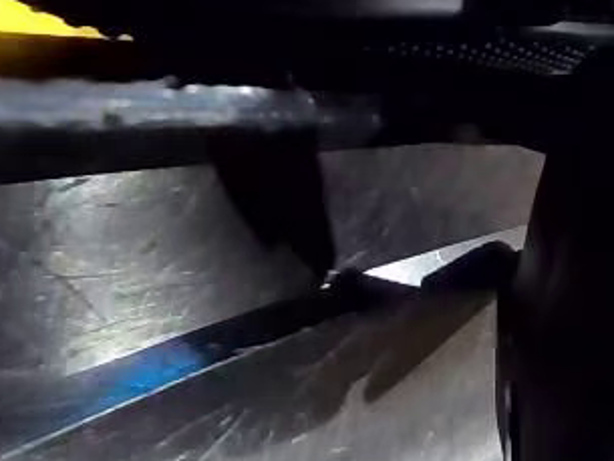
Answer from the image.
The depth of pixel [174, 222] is 79 millimeters.
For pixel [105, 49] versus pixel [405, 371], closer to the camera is pixel [105, 49].
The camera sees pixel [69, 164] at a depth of 72 millimeters.
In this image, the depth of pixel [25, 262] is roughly 74 millimeters.
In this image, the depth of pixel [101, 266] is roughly 77 millimeters.
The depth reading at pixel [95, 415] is 84 millimeters.
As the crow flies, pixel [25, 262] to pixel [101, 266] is 8 millimeters.
